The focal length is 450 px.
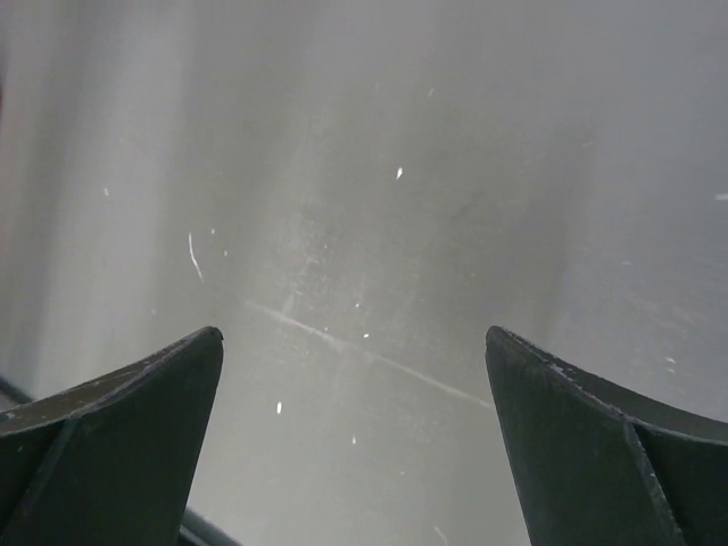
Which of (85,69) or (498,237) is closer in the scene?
(498,237)

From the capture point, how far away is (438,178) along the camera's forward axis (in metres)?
0.273

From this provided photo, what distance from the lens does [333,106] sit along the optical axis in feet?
0.989

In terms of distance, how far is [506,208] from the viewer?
25.7cm

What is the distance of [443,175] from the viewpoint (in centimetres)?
27.2

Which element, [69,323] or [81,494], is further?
[69,323]

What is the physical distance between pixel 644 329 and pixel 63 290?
1.568ft

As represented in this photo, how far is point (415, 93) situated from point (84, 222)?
0.327 m

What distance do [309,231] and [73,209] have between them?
0.857 feet

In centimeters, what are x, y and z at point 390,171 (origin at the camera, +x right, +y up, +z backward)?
(1.7, 6.8, -28.6)

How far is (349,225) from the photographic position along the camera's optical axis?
0.979 ft

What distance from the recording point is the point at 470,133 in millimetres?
265

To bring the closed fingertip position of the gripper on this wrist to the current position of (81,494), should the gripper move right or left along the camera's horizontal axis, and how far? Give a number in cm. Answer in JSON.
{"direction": "left", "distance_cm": 4.4}

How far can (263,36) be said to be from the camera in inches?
12.77

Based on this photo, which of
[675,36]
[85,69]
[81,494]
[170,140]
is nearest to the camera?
[81,494]

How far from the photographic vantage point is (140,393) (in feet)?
0.305

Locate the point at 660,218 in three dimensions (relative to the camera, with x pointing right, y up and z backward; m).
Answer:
(0.152, 0.030, -0.226)

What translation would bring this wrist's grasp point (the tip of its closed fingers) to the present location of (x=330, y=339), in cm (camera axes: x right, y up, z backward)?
(-1.9, -2.3, -15.7)

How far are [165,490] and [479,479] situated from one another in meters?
0.211

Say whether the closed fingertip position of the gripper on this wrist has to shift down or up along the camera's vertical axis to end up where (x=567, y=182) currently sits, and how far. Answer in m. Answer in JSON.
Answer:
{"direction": "up", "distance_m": 0.072}

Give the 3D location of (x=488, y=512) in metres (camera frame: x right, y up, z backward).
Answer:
(0.075, -0.141, -0.264)

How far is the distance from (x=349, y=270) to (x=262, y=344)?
3.57 inches

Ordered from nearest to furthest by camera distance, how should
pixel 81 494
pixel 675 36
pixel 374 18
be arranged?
1. pixel 81 494
2. pixel 675 36
3. pixel 374 18

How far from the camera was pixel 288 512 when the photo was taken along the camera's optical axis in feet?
1.059

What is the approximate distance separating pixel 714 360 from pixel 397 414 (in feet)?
0.570

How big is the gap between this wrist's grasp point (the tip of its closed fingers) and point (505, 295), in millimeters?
140
